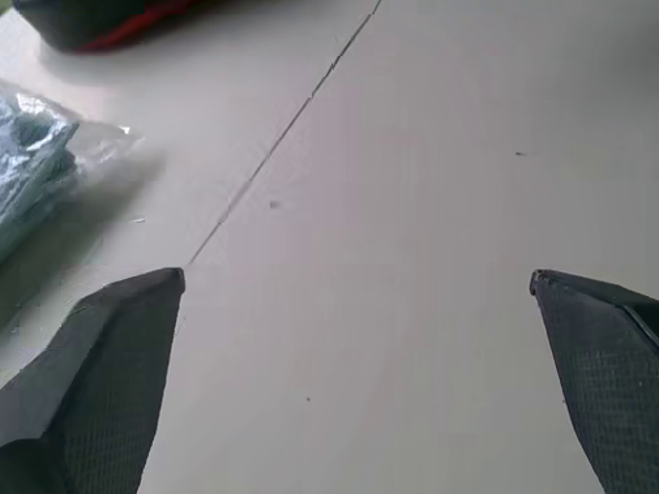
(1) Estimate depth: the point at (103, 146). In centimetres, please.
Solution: It's about 30.6 centimetres away.
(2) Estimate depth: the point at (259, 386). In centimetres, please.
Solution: It's about 18.7 centimetres away.
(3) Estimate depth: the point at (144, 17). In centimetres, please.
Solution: It's about 39.6 centimetres away.
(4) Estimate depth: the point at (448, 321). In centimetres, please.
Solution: It's about 18.4 centimetres away.
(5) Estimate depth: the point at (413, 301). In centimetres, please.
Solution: It's about 19.4 centimetres away.
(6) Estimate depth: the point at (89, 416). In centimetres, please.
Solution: It's about 6.2 centimetres away.
